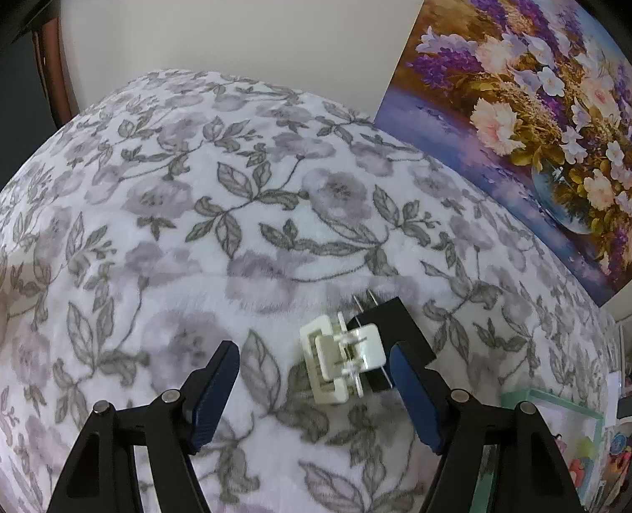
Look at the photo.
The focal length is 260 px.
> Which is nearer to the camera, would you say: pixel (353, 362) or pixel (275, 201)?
Measured from the camera, the closer of pixel (353, 362) and pixel (275, 201) is pixel (353, 362).
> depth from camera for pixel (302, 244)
In camera coordinates, pixel (302, 244) has a depth of 20.3 centimeters.
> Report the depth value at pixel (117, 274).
Pixel (117, 274) appears at a camera distance of 15.6 centimeters.
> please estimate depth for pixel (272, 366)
Pixel (272, 366) sits 15.1 centimeters from the camera.
